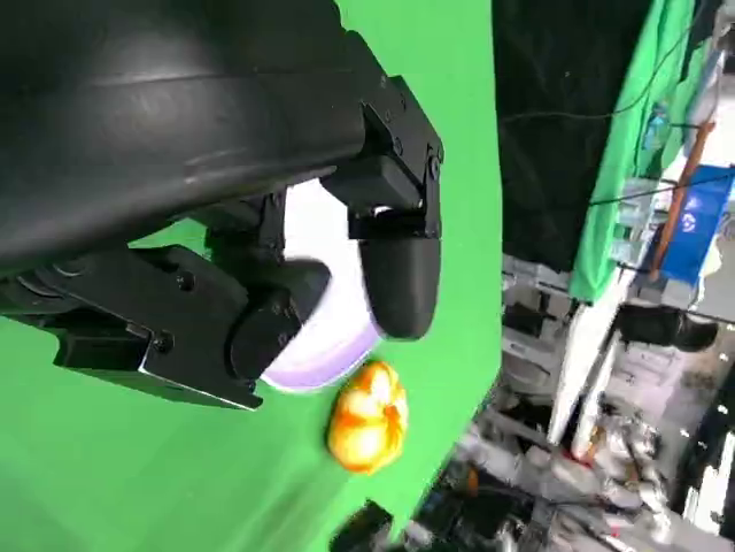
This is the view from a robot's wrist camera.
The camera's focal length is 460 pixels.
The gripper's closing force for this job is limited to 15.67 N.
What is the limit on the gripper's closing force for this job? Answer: The closing force is limited to 15.67 N.
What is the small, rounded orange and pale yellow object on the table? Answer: It looks like a small bread roll or bun, possibly a toy one.
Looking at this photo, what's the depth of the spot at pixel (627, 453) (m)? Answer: ~2.584 m
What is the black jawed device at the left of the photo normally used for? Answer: It is used for gripping and picking up objects.
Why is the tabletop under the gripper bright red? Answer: It isn't red; it's green.
